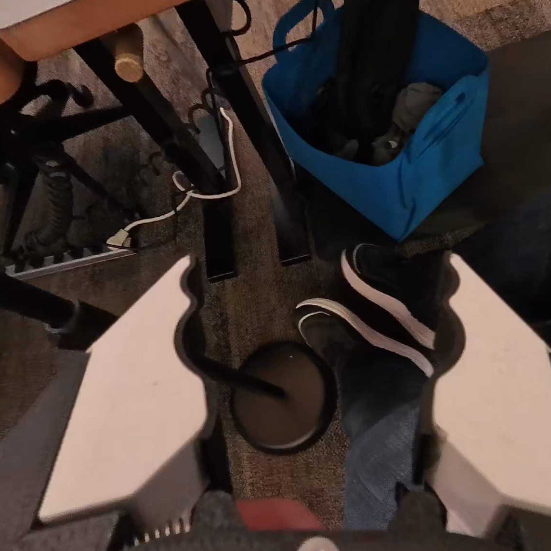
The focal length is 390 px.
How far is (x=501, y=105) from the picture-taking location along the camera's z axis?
3.086ft

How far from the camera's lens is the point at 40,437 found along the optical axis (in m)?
0.07

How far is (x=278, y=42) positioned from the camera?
2.746 feet

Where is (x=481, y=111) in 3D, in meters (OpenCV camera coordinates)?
(0.418, -0.328, 0.748)

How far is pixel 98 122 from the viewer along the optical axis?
122.9cm

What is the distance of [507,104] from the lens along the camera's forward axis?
3.072ft

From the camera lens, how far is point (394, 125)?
0.88 metres

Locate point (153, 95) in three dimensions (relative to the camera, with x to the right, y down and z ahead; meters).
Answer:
(-0.236, -0.362, 0.839)

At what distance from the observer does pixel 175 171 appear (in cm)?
124.1

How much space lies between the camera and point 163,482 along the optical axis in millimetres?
65

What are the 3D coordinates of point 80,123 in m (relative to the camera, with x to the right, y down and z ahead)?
(-0.540, -0.429, 1.204)

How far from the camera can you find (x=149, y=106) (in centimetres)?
81.2
